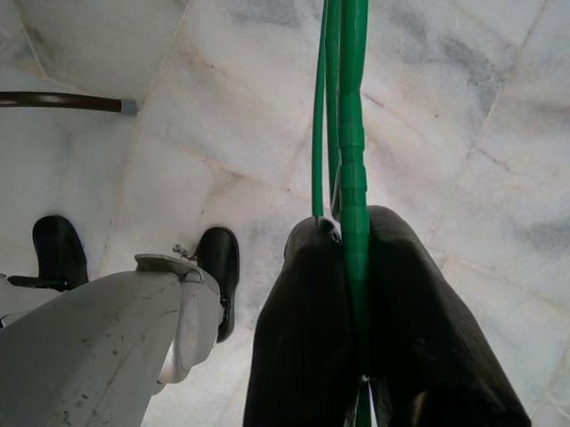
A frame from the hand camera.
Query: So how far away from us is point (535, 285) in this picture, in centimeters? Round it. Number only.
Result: 67
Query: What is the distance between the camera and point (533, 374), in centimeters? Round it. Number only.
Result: 68
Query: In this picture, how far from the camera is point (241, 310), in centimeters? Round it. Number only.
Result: 63
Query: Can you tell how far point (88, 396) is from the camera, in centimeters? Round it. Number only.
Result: 14
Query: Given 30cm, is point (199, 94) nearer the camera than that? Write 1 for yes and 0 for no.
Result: 0
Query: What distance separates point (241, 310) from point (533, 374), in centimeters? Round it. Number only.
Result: 56
